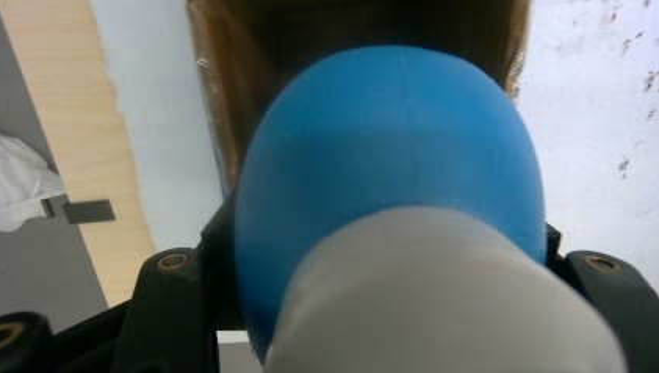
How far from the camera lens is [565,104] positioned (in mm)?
270

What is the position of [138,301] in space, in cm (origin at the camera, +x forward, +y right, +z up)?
(7.0, -4.0, -2.4)

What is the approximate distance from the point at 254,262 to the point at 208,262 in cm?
1.6

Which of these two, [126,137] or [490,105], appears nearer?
[490,105]

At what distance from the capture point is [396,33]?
250 millimetres

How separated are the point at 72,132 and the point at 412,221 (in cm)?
32.9

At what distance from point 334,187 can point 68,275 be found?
1347mm

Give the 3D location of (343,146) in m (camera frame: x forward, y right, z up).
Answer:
(0.076, 0.003, 0.009)

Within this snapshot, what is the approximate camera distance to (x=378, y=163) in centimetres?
7.4

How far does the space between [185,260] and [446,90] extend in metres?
0.076

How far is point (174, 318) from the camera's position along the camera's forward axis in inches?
2.60

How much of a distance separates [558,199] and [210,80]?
0.309 meters

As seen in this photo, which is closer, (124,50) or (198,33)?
(198,33)

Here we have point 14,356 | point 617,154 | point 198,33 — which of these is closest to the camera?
point 14,356

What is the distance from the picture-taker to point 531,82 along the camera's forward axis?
0.865 ft

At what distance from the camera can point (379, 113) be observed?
76mm

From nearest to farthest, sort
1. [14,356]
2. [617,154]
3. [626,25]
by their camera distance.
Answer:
[14,356] < [626,25] < [617,154]

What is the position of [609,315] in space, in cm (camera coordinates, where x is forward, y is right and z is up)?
(6.5, 5.4, -2.5)

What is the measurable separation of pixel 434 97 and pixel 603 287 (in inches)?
2.15

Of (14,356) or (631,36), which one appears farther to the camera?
(631,36)

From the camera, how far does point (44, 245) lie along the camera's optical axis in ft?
3.443

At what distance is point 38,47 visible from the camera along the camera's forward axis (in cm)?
26.6

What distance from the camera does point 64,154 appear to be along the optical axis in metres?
0.297
